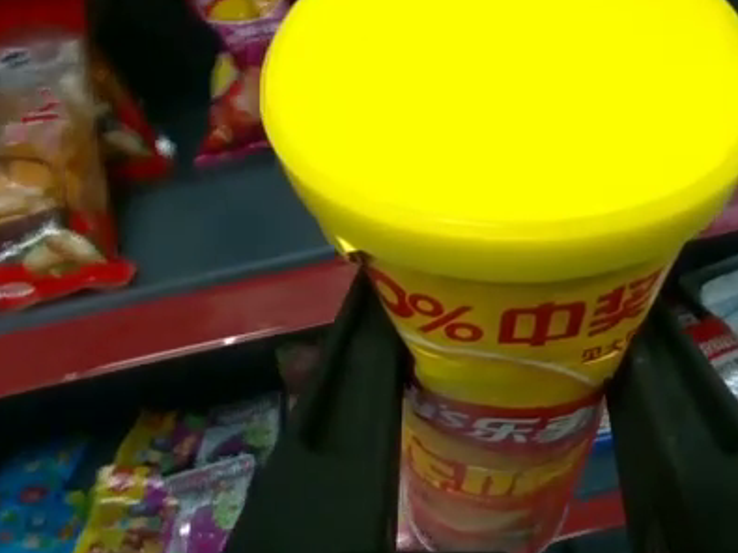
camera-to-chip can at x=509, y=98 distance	66 mm
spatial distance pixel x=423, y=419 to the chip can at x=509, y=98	63 mm
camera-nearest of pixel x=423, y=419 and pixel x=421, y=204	Pixel x=421, y=204
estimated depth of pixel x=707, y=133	61 mm
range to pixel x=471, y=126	65 mm
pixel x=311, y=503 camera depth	76 mm
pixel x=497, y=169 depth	62 mm
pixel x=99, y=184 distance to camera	470 mm
